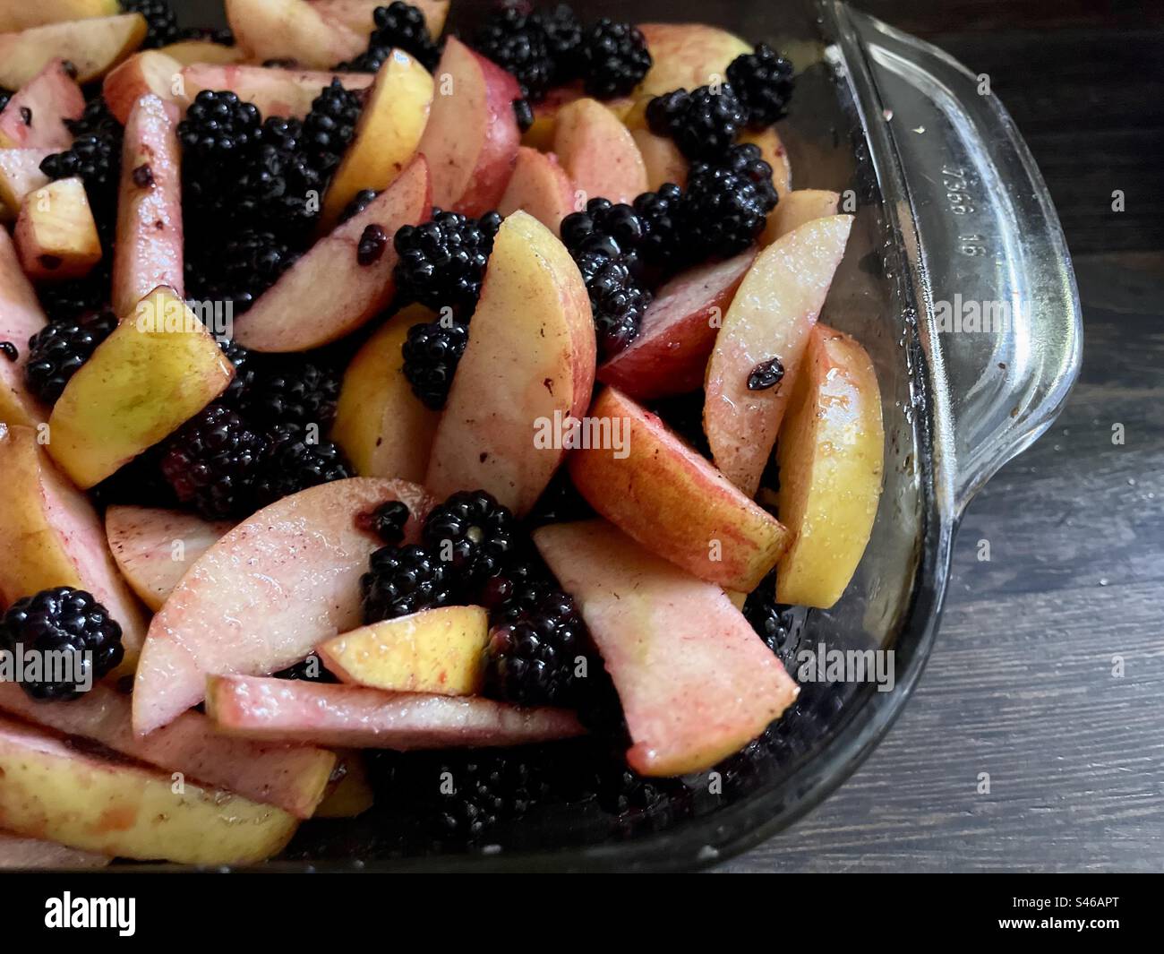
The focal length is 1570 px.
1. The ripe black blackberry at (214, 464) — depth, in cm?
It's about 28.9 cm away.
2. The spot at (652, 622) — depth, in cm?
It's about 27.1 cm away.
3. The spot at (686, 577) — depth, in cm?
It's about 28.0 cm away.
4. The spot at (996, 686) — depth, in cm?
It's about 34.2 cm away.
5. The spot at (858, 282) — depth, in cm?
It's about 30.9 cm away.
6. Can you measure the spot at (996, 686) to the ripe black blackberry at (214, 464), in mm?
174 mm
